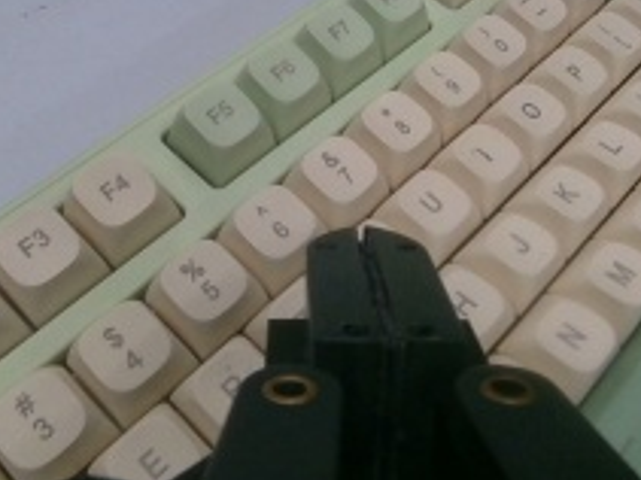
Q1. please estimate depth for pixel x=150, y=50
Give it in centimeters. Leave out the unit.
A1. 20.8

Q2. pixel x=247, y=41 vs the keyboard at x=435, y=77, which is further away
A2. pixel x=247, y=41

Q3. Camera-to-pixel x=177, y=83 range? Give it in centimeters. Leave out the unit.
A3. 20.0

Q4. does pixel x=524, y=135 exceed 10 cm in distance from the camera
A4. yes

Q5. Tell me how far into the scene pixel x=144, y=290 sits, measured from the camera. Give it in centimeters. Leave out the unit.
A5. 13.0

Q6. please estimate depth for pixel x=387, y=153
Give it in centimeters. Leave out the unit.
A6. 14.6

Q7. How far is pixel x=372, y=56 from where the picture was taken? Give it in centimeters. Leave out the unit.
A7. 16.2

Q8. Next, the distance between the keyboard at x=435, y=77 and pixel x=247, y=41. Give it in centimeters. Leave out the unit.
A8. 7.9

